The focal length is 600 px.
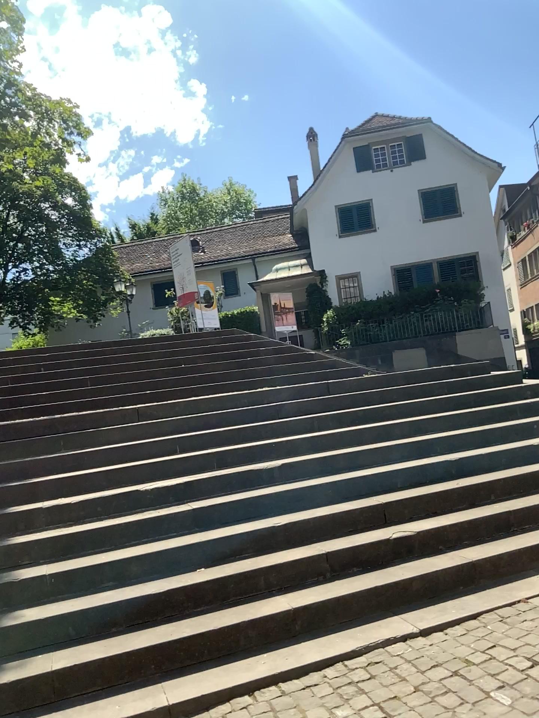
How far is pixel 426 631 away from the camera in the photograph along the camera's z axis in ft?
9.94

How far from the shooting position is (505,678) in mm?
2521

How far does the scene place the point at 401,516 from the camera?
4.17m

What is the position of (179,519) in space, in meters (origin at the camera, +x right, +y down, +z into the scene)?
(-0.62, 1.10, 4.08)

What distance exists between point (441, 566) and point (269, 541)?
1070mm

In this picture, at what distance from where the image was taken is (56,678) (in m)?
2.79

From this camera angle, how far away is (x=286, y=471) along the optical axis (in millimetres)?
4801

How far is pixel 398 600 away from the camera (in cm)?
337

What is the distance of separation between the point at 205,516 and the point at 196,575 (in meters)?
0.64

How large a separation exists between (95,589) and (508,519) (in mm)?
2797

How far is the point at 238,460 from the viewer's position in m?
4.96

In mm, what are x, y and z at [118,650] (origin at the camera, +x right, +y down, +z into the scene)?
(-755, 1453, 2959)

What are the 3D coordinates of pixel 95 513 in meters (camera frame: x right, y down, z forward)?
(-1.21, 1.08, 4.13)

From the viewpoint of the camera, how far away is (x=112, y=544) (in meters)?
3.79

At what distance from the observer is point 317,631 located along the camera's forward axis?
10.3 feet
